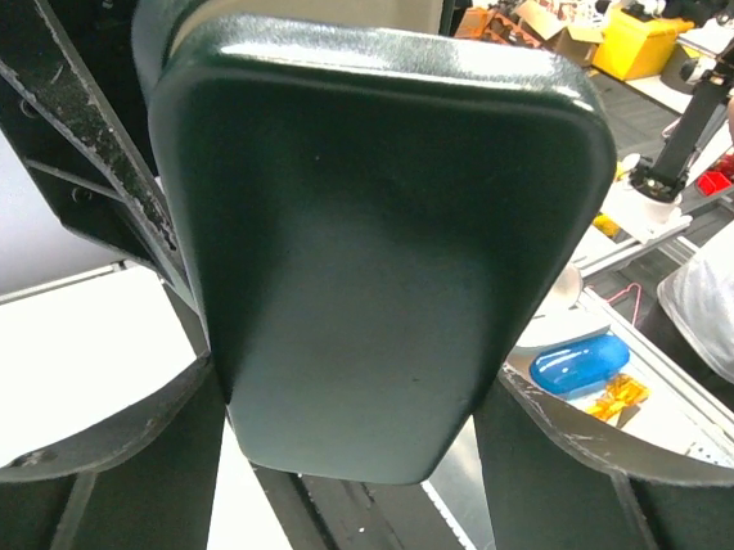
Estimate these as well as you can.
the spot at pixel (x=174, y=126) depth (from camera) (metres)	0.077
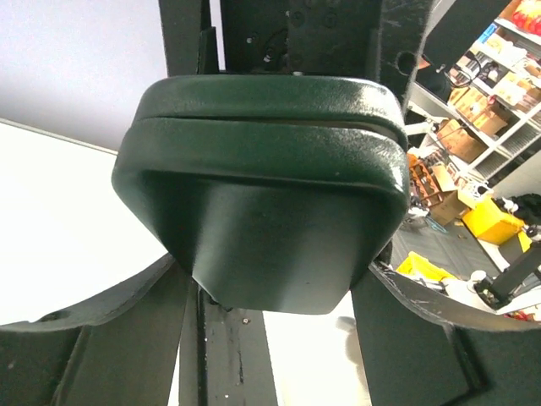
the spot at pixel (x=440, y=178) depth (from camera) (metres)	3.833
